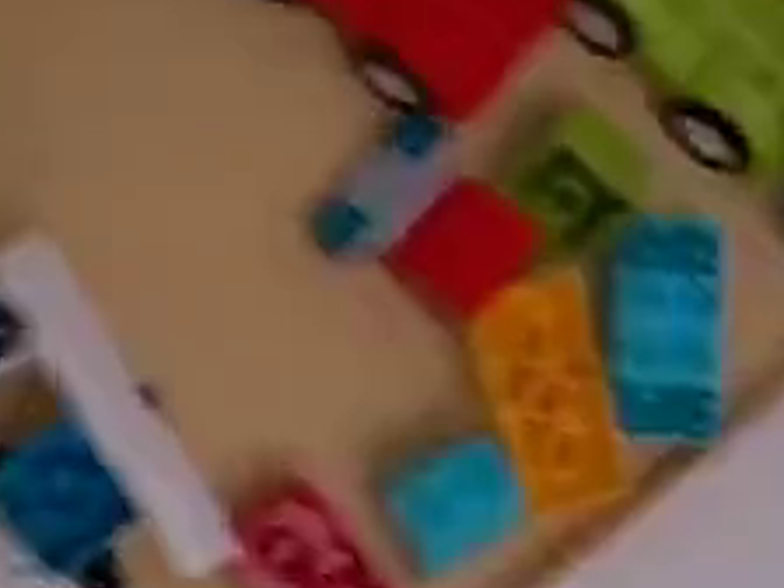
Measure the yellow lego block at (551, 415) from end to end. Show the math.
Physical size ≈ 6.5 cm
Edge pixels: (521, 285), (574, 514)
Apparent size = sqrt((574 - 521)^2 + (514 - 285)^2) = 235 px
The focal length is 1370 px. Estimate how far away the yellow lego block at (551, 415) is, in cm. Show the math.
Depth = focal length * physical size / apparent size = 1370 * 6.5 / 235 = 37.9 cm
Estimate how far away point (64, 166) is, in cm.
39.1
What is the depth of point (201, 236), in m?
0.39
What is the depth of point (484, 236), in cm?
38.1
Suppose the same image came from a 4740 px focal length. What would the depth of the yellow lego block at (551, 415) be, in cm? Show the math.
Depth = focal length * physical size / apparent size = 4740 * 6.5 / 235 = 131.1 cm
